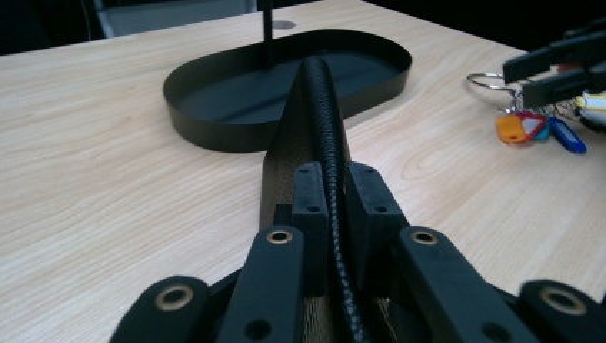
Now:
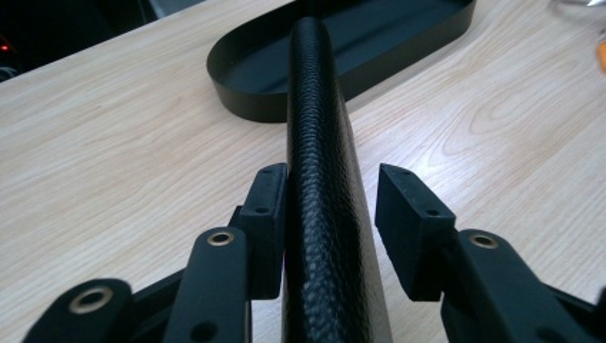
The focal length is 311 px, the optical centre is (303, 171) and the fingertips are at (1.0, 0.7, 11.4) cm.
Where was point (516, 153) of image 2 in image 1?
[437, 199]
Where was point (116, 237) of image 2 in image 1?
[35, 257]
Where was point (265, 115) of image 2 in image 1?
[218, 143]
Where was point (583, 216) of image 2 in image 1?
[486, 254]
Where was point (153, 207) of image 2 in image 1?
[86, 226]
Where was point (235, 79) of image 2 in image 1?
[189, 106]
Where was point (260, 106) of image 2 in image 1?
[215, 135]
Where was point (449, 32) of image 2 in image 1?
[386, 92]
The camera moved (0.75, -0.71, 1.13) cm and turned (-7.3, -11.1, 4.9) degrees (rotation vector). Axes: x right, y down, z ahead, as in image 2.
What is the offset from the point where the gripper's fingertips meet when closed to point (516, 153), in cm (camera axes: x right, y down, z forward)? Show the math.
In image 1: (437, 199)
Lens distortion: small, but there's too little parallax to triangulate reliably
Estimated depth ≈ 20.6 cm
Right of the camera ≈ 14.3 cm
Down from the camera ≈ -1.2 cm
From the fingertips = (right, down, depth) - fingertips = (14.3, -1.2, 20.6) - (1.0, 0.7, 11.4) = (13.3, -1.9, 9.2) cm
Between the fingers? no
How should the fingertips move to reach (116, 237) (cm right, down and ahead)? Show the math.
In image 1: (35, 257)
Lens distortion: small
With the camera's turn undone = (35, 257) rotated by (7.3, 11.1, -4.9) degrees = (137, 224)
Parallax in x = 137 - 116 = 21 px
Pixels from centre = 137 - 303 = -166 px
Depth = (focal length · move right - pixels from centre · move ahead) / parallax = (311 · 0.75 - (-166) · 1.13) / 21 = (233.25 - (-187.58)) / 21 = 420.83 / 21 = 20.0 cm
Right of the camera = (x - centre x) · depth / focal length = (116 - 303) · 20.0 / 311 = -12.0 cm
Down from the camera = (y - centre y) · depth / focal length = (237 - 171) · 20.0 / 311 = 4.2 cm
From the fingertips = (right, down, depth) - fingertips = (-12.0, 4.2, 20.0) - (1.0, 0.7, 11.4) = (-13.0, 3.5, 8.6) cm
Between the fingers? no
